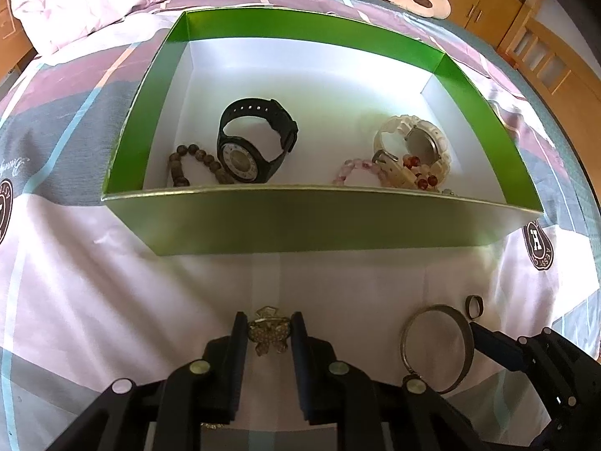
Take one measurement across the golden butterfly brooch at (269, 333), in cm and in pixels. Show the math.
Real size ≈ 2.5 cm
Edges: (269, 306), (269, 351)
Size in the image = 351 − 306 = 45 px
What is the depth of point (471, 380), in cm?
13.3
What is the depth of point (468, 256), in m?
0.164
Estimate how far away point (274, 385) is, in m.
0.129
